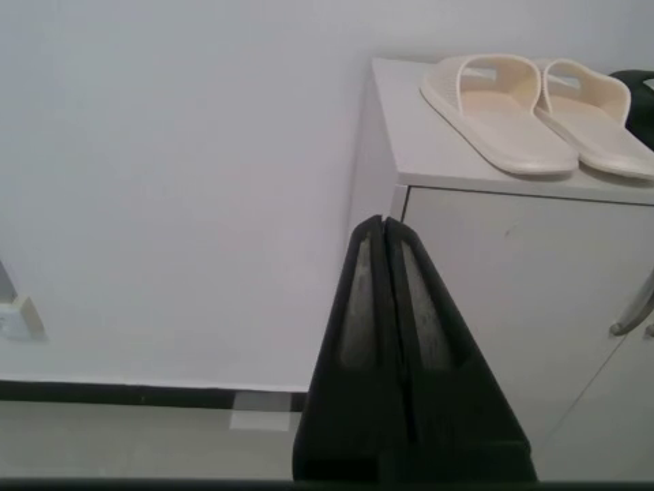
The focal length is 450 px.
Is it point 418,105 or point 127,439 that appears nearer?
point 418,105

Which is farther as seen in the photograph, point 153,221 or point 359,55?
point 153,221

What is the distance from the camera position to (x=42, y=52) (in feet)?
1.928

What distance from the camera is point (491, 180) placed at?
1.112 feet

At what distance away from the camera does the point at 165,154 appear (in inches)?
26.26

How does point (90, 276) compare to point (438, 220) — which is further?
point (90, 276)

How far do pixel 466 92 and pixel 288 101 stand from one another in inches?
10.54

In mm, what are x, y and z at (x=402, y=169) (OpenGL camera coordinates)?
(57, 57, -334)

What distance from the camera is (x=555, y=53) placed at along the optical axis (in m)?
0.597

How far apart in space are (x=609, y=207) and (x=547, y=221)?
54 millimetres

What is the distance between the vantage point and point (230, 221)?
0.733m

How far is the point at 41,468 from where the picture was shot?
87.3 centimetres

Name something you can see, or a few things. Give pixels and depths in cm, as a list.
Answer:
- cream slippers [540,112]: 42.0 cm
- cabinet [525,299]: 42.1 cm

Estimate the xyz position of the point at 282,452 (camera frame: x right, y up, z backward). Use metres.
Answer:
(-0.095, -0.444, -0.951)

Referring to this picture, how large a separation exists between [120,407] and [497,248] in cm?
94.7

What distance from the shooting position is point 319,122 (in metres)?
0.637

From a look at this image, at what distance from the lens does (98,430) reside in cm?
97.1

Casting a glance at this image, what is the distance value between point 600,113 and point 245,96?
17.14 inches
